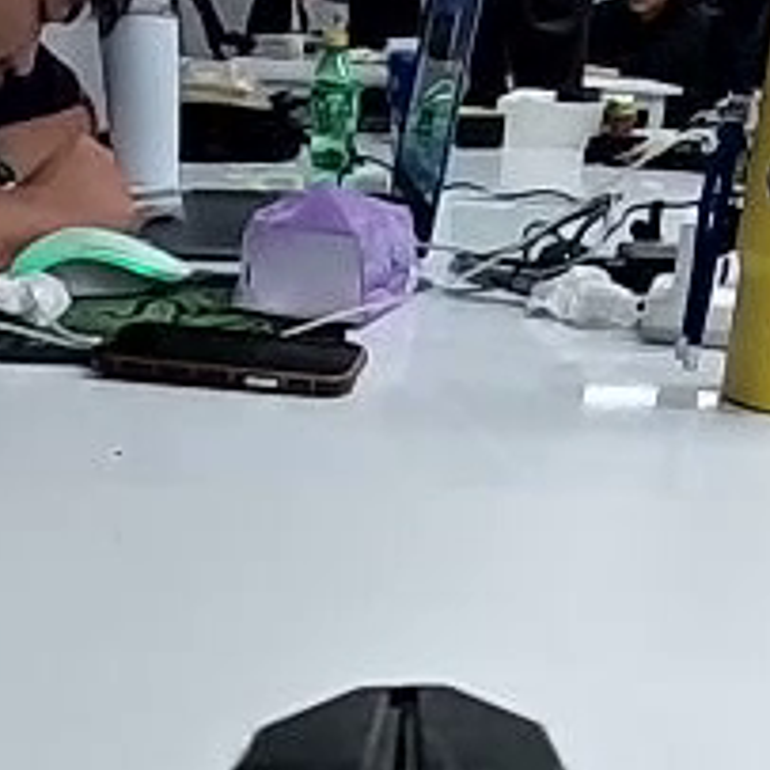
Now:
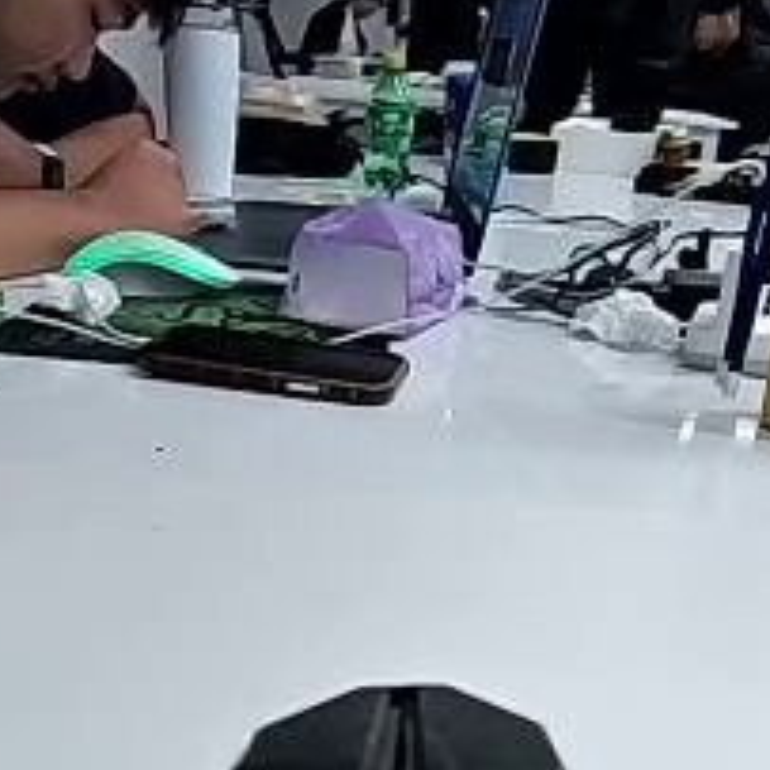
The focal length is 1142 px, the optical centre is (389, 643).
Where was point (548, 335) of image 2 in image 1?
[505, 316]
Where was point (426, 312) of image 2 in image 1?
[381, 298]
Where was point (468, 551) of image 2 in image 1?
[441, 541]
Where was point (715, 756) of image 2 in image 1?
[701, 739]
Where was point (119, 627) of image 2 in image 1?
[92, 638]
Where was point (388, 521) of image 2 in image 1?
[359, 514]
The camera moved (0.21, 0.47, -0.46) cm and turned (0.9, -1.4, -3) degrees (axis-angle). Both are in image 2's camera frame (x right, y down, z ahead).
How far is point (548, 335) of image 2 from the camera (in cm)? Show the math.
In image 1: (505, 316)
Lens distortion: small
Corrected for the turn = (505, 316) rotated by (-0.9, 1.4, 3) degrees = (549, 342)
Shift in y = 342 − 335 = 7 px, too small to triangulate
Estimated depth ≈ 80.3 cm
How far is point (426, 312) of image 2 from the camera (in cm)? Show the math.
In image 1: (381, 298)
Lens distortion: small
Corrected for the turn = (381, 298) rotated by (-0.9, 1.4, 3) degrees = (426, 318)
Shift in y = 318 − 312 = 6 px, too small to triangulate
Estimated depth ≈ 77.5 cm
